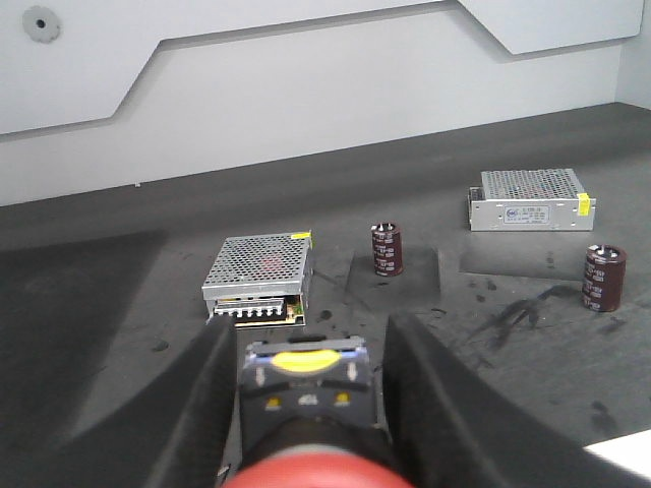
If you measured straight from the red switch at pixel column 321, row 471 to pixel column 410, row 232 with a ruler, what would you get?
Roughly 563 millimeters
From this vantage point, how far off is the red switch at pixel column 321, row 471?
Roughly 73 millimeters
distance camera pixel column 410, row 232
Roughly 623 millimeters
I'm trying to tell which is farther from the camera, pixel column 466, row 440 or pixel column 577, row 328.
Pixel column 577, row 328
farther from camera: pixel column 394, row 53 than pixel column 533, row 323?
Yes
How far does pixel column 334, row 264 lie from the point of view of this shot?
Roughly 574 millimeters
Find the distance between pixel column 466, row 440 and pixel column 577, row 328.
Roughly 410 millimeters
